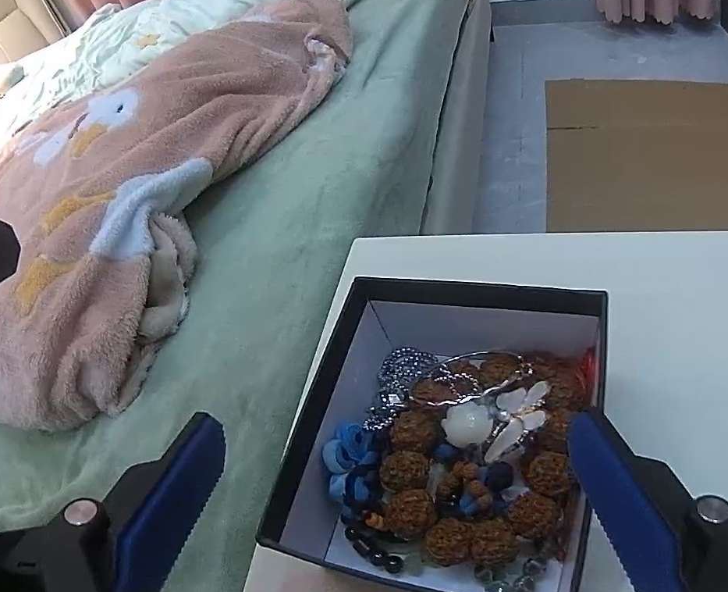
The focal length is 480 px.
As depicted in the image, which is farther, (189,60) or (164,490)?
(189,60)

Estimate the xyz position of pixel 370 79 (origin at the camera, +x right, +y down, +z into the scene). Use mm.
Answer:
(4, -232, 479)

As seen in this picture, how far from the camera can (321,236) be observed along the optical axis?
0.336 meters

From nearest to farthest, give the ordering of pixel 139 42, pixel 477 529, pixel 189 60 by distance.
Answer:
1. pixel 477 529
2. pixel 189 60
3. pixel 139 42

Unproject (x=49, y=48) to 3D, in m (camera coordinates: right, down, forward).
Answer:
(-1.006, -0.757, 1.118)

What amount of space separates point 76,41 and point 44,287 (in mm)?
1142

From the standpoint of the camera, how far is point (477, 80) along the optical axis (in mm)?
909

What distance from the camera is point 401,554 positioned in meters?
0.178

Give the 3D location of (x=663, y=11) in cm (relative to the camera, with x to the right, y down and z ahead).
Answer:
(93.4, -89.9, 109.6)

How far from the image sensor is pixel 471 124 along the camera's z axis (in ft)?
2.570

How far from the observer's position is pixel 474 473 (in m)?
0.171

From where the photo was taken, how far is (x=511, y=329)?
19.6 cm

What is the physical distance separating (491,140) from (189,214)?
2.813ft

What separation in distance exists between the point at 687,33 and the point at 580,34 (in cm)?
39.4

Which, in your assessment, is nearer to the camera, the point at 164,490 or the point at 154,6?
the point at 164,490

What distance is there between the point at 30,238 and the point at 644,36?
1.661 m

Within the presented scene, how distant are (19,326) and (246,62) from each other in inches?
13.63

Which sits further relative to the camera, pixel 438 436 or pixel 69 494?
pixel 69 494

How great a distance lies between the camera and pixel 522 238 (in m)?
0.270

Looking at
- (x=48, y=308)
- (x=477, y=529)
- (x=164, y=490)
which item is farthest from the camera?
(x=48, y=308)

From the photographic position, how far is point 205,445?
0.322 feet

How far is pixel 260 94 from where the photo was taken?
1.531ft

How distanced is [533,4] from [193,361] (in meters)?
1.649
